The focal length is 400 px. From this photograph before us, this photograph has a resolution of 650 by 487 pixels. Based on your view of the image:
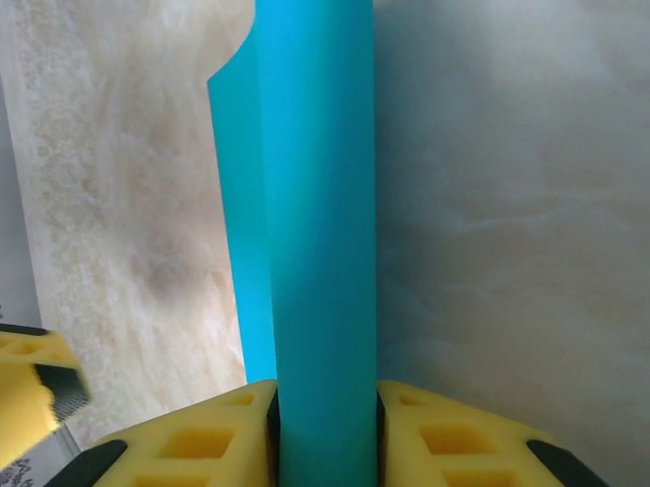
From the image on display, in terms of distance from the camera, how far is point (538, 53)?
0.071 metres

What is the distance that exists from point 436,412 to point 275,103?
0.061m

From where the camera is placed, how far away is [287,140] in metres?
0.064

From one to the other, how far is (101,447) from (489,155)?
8.7cm

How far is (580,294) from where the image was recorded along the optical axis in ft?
0.236

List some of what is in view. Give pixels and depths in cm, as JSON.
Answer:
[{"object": "paper", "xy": [320, 203], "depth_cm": 6.4}]

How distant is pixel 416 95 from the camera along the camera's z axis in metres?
0.089

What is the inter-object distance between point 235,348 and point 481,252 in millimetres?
114

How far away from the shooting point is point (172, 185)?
0.600 feet

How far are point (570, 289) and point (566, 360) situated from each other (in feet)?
0.046

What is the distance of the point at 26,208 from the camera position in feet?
1.544

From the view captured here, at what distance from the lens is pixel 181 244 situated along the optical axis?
0.185 meters

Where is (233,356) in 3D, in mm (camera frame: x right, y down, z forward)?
(-39, 46, 167)

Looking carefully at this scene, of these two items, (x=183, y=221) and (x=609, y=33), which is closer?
(x=609, y=33)

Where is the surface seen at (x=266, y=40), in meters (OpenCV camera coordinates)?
(-0.010, -0.034, 0.064)

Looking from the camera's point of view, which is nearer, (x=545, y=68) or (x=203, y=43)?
(x=545, y=68)

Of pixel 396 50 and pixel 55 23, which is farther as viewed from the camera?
pixel 55 23

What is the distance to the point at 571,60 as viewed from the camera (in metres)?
0.067
